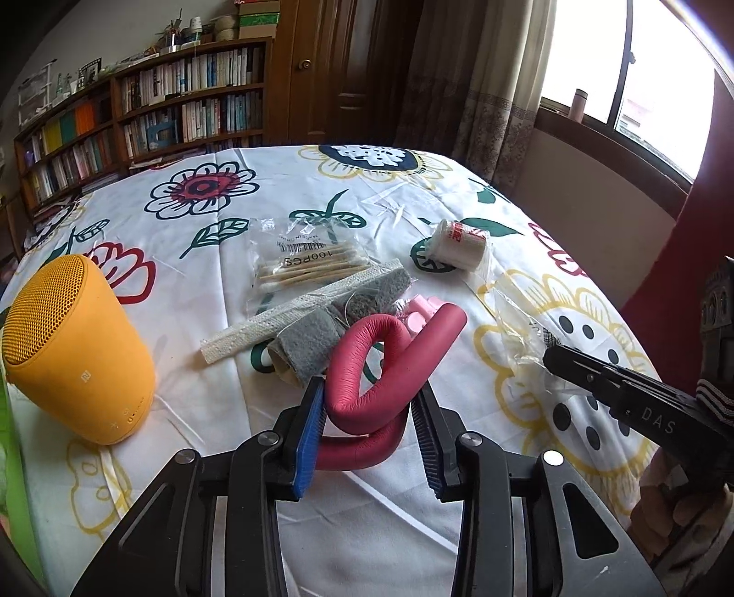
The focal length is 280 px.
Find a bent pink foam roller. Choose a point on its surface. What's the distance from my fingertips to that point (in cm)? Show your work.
Where the fingertips would meet: pixel (367, 384), depth: about 13.1 cm
Bent pink foam roller: pixel (378, 415), depth: about 9.7 cm
Ahead = object depth - fingertip depth = 9.7 - 13.1 = -3.4 cm
Right of the fingertips: about 0.4 cm
Down from the fingertips: about 0.3 cm
Straight-line distance = sqrt(ahead^2 + right^2 + down^2) = sqrt((-3.4)^2 + 0.4^2 + 0.3^2) = 3.4 cm
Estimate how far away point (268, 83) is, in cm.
96.0
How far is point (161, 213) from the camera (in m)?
0.23
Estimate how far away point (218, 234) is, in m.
0.22
